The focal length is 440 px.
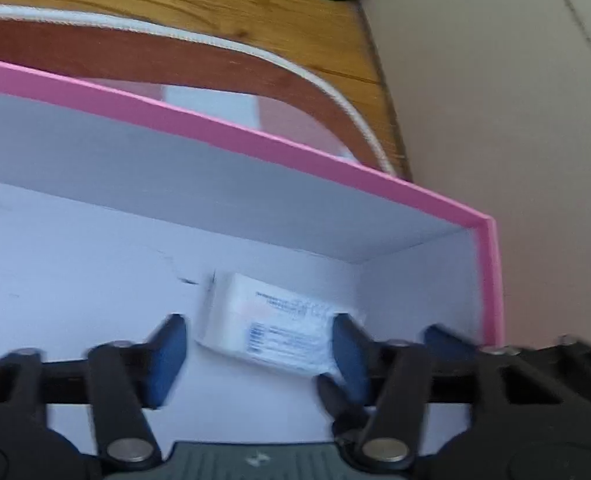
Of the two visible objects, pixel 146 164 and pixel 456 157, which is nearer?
pixel 146 164

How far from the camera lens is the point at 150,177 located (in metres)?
0.164

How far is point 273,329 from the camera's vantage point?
0.687 feet

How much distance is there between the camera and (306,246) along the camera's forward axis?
0.237m

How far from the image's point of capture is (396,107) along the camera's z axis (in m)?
0.338

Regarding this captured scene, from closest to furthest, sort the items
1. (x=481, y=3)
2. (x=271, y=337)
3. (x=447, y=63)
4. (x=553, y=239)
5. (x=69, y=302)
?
1. (x=69, y=302)
2. (x=271, y=337)
3. (x=553, y=239)
4. (x=481, y=3)
5. (x=447, y=63)

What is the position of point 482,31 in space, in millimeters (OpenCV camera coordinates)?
(134, -144, 261)

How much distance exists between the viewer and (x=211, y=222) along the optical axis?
20.8 cm

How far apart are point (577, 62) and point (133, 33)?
273mm

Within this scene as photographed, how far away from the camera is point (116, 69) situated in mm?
225

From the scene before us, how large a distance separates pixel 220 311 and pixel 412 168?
20.0 centimetres

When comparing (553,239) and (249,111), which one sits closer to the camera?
(553,239)

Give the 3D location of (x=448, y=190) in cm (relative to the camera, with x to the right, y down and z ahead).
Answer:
(11.0, -3.5, 29.9)

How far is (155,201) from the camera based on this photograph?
188mm

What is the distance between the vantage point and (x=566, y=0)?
0.201 meters

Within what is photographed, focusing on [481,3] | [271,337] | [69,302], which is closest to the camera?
[69,302]

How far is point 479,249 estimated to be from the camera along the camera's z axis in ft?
0.621

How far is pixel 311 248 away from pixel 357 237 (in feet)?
0.104

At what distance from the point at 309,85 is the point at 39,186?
198mm

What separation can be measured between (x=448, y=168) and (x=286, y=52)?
0.476 ft

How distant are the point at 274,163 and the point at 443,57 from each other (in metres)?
0.216

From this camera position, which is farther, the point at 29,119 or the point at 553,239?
the point at 553,239

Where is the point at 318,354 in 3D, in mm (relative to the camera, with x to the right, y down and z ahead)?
(12, 59, 219)
